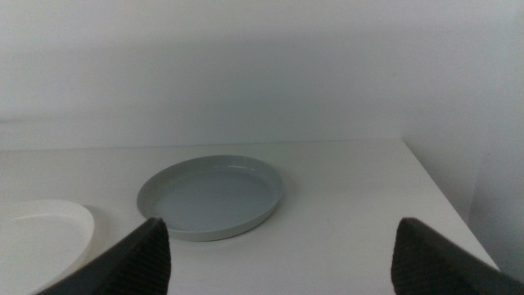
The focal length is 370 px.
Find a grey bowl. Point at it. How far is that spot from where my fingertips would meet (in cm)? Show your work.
Where the fingertips would meet: at (282, 245), depth ≈ 11.9 cm
Grey bowl: at (211, 195), depth ≈ 49.4 cm
Forward = object depth − fingertip depth = 49.4 − 11.9 = 37.5 cm
Right of the fingertips ≈ -7.4 cm
Down from the fingertips ≈ 3.3 cm
Total distance = √(forward² + right² + down²) = √(37.5² + (-7.4)² + 3.3²) = 38.4 cm
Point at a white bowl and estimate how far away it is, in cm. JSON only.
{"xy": [33, 238], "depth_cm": 42.7}
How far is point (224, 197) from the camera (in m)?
0.491
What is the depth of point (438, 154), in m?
0.664
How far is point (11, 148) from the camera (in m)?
0.687
